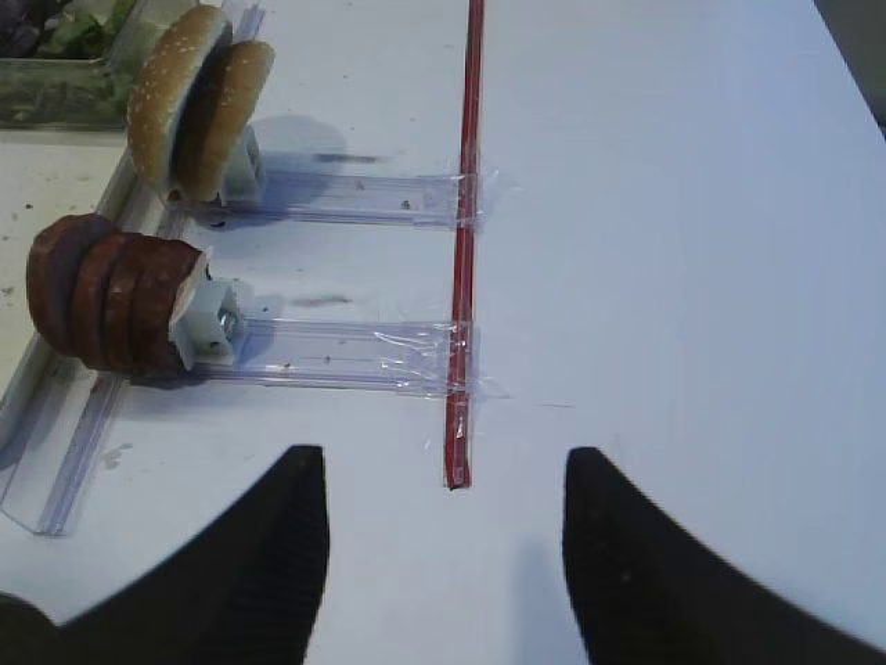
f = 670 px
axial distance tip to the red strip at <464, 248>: 26.6 centimeters.
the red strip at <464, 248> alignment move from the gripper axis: 1.2 centimeters to the right, 3.2 centimeters down.
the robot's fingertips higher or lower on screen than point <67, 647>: Higher.
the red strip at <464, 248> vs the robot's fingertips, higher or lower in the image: Higher.
